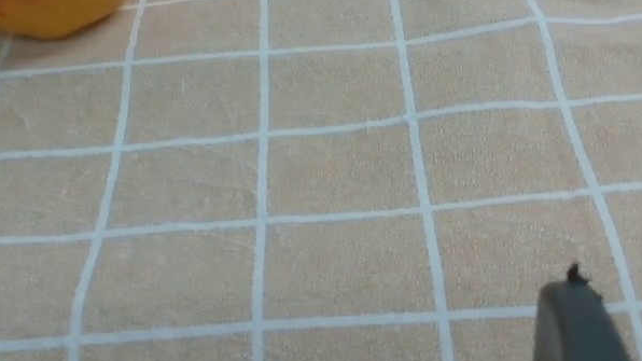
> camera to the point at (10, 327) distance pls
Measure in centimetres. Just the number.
27.5
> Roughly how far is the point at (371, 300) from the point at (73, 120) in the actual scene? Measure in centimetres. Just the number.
12.6
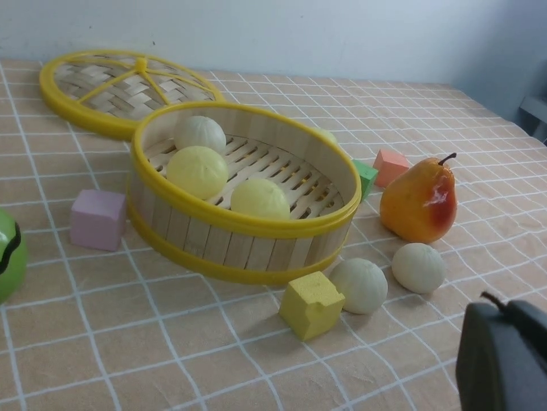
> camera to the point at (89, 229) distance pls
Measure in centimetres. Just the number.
42.0
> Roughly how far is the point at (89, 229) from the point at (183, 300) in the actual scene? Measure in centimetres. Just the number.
9.6
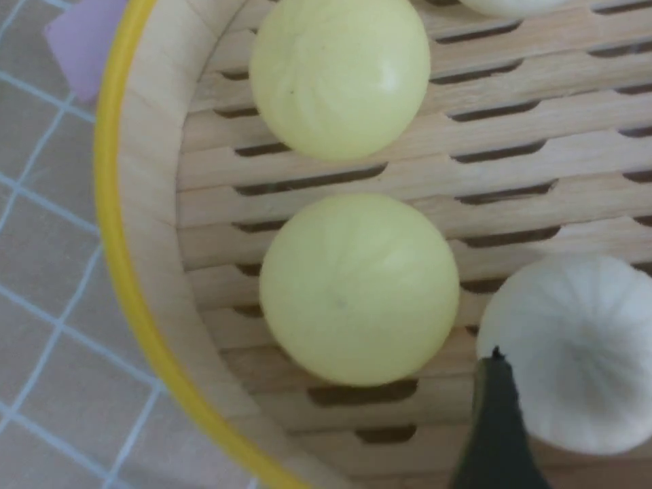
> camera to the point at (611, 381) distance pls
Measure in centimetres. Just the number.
13.8
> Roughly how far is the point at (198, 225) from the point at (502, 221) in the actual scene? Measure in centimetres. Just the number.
10.1
